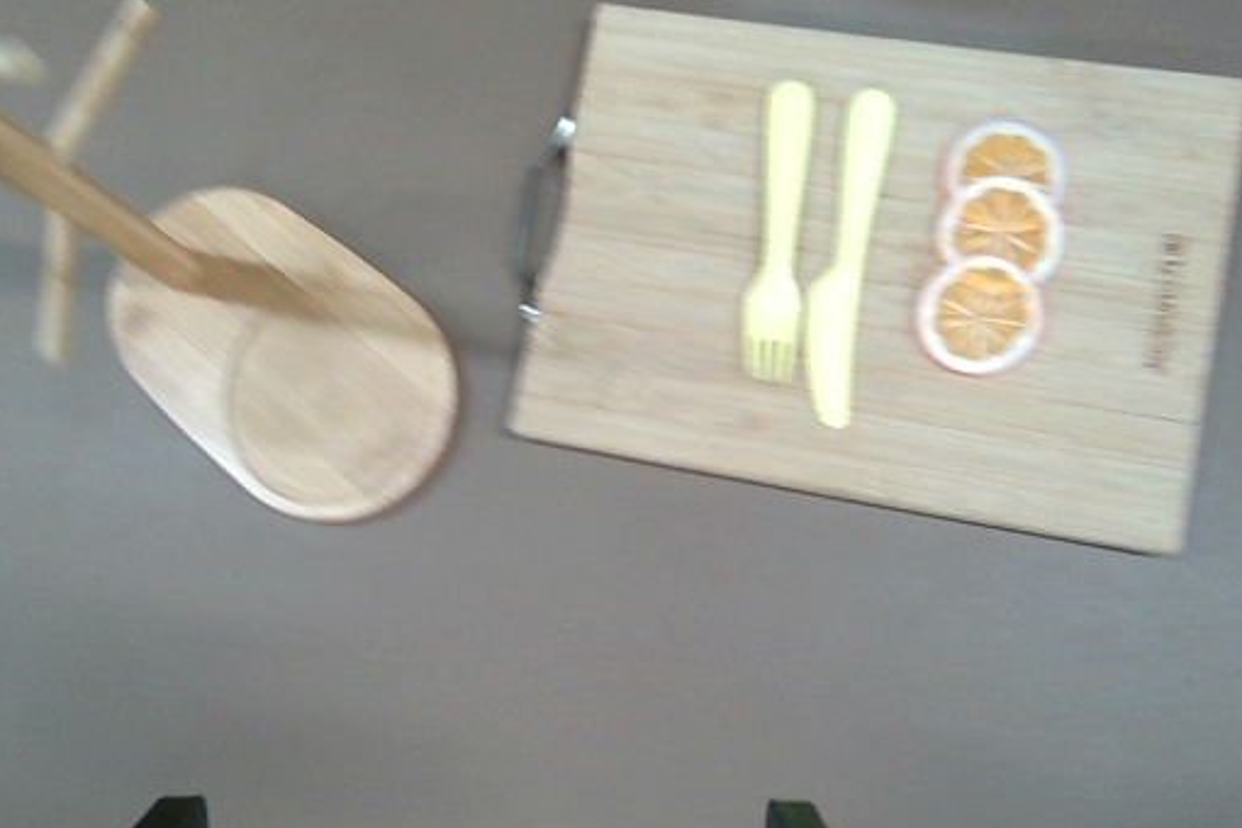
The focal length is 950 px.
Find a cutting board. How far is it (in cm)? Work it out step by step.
Position in the image: (1070, 444)
Edges: (559, 217), (1216, 319)
Span in pixels = √((1216 − 559)² + (319 − 217)²) = 665 px
Physical span ≈ 32.6 cm
Distance = focal length × physical span ÷ span in pixels = 950 × 32.6 ÷ 665 = 46.6 cm
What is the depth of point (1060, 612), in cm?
46.2
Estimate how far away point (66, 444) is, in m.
0.539
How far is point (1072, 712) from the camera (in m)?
0.457
